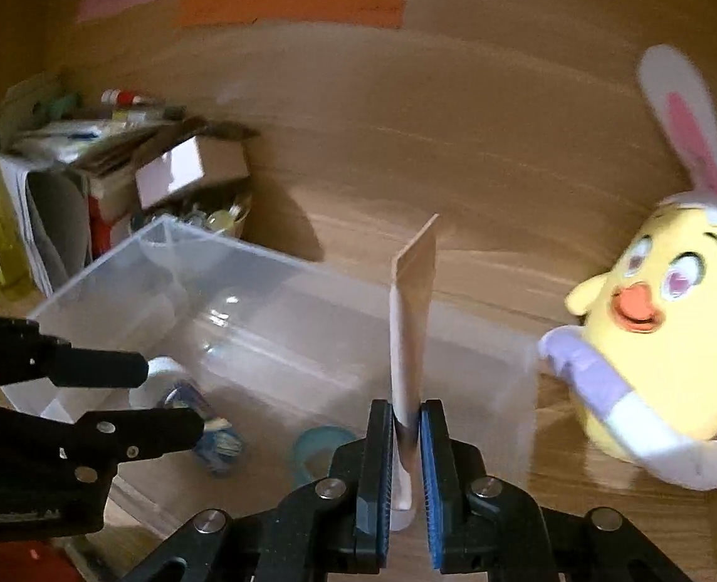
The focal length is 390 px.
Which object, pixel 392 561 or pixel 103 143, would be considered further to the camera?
pixel 103 143

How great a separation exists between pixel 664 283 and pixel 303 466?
21.5 centimetres

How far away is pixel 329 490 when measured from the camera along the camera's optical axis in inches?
3.04

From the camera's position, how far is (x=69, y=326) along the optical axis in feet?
0.61

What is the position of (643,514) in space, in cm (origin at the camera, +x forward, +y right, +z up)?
(16.7, 18.1, -14.3)

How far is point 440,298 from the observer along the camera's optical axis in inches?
13.41

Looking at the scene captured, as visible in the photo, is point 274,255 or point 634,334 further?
point 274,255

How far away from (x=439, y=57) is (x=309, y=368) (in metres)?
0.24

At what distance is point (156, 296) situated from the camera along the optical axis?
258 mm

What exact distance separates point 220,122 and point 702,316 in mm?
384

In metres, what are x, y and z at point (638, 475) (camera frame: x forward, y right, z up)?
(0.191, 0.190, -0.126)

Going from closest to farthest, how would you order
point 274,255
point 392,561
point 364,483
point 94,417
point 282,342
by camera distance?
point 364,483, point 94,417, point 392,561, point 274,255, point 282,342

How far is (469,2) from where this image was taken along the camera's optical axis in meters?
0.20

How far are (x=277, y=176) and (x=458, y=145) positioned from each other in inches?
6.20

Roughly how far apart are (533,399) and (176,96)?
1.260 feet

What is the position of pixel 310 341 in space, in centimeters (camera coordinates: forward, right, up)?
(25.4, -3.2, -3.3)

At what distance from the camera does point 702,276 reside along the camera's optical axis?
137 millimetres

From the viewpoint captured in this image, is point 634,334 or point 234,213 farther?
point 234,213

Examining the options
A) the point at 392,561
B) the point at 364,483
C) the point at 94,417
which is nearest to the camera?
the point at 364,483

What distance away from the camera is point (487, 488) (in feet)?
0.23

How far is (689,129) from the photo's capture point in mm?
165

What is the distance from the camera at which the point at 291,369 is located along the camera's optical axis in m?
0.26

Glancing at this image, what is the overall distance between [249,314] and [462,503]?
21.9cm
